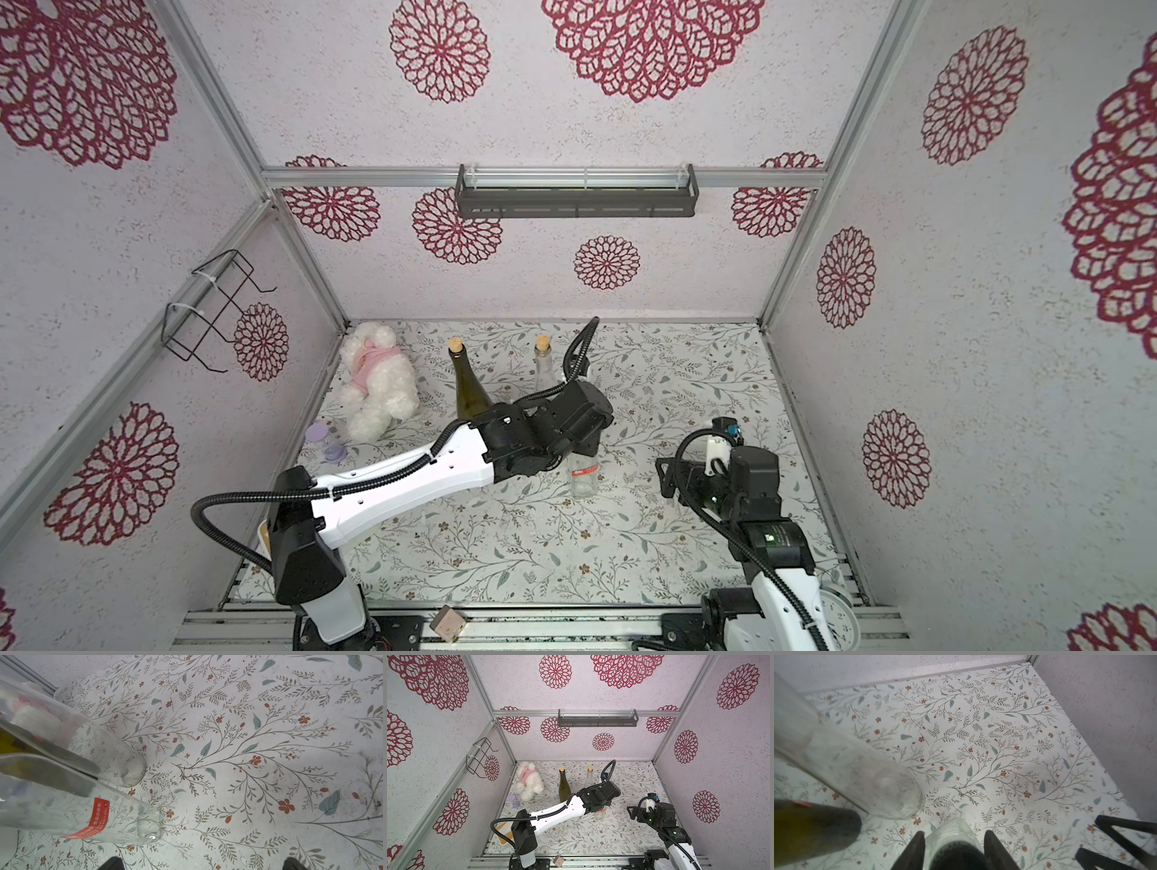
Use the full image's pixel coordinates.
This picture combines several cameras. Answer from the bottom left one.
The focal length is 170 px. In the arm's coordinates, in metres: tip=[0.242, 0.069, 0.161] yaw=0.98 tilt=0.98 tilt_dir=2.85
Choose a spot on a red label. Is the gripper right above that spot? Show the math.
Red label: at (96, 820)
Spot straight below the gripper: (251, 864)
Gap right in the picture ≈ -0.148 m
Gap up in the picture ≈ 0.041 m
Picture right, in the arm's axes = (cos(yaw), sin(yaw)) = (cos(0.98), sin(0.98)) = (0.557, 0.830)
Picture up, in the arm's axes = (-sin(yaw), cos(yaw)) = (-0.830, 0.557)
Move = gap right × picture right + gap up × picture up = -0.148 × (0.557, 0.830) + 0.041 × (-0.830, 0.557) = (-0.116, -0.100) m
Target = tip + move = (0.242, 0.069) + (-0.116, -0.100) = (0.126, -0.031) m
Length of the move = √((-0.116)² + (-0.100)²) = 0.153 m
Lined up (within 0.02 m)? 0.153 ≥ 0.02, so no
